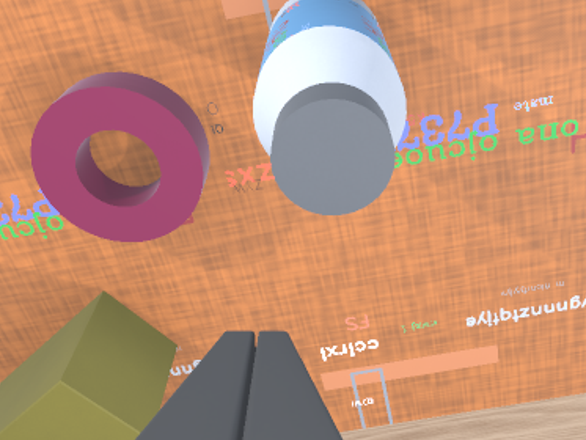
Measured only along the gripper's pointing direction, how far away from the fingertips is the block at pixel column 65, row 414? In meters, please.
0.112 m from the fingertips.
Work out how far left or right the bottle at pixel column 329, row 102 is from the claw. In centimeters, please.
Something like 1.0 cm to the right.
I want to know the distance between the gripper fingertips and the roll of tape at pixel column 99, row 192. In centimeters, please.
Close to 19.1 cm.
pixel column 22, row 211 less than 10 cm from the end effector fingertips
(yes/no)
No
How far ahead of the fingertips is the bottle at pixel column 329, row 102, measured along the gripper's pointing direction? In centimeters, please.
Estimated 7.2 cm.
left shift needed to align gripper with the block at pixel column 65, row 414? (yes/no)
Yes
